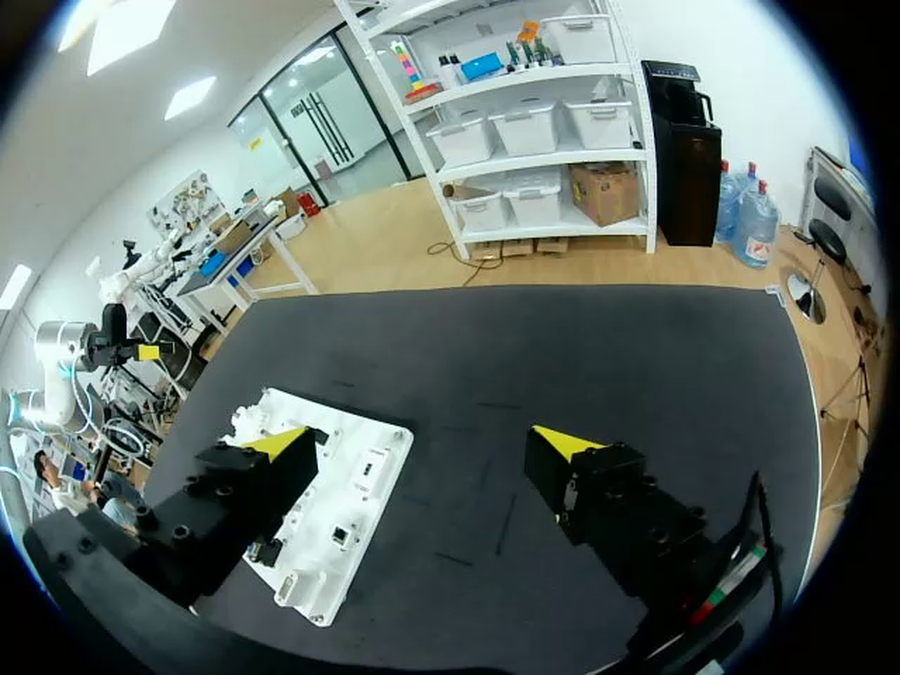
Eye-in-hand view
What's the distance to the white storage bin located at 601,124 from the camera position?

about 79.9 cm

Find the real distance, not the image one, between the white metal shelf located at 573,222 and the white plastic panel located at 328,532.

about 146.8 cm

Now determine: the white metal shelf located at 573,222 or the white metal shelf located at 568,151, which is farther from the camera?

the white metal shelf located at 573,222

